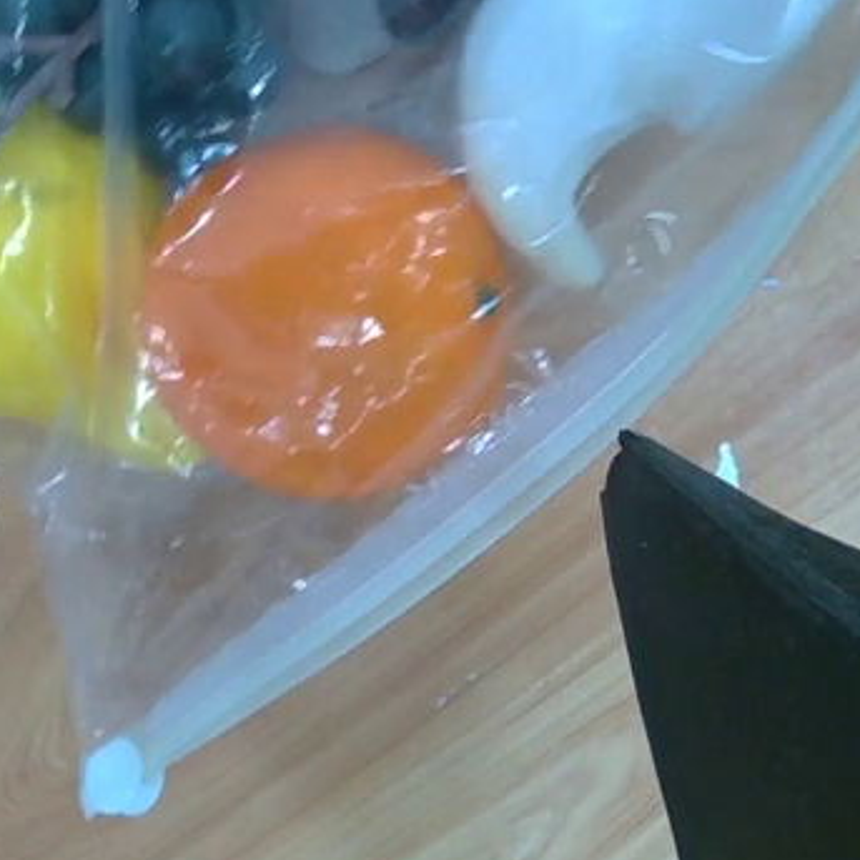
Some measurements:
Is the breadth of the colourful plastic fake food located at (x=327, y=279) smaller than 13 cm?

Yes.

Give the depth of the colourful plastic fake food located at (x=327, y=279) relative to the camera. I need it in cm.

About 19.5 cm.

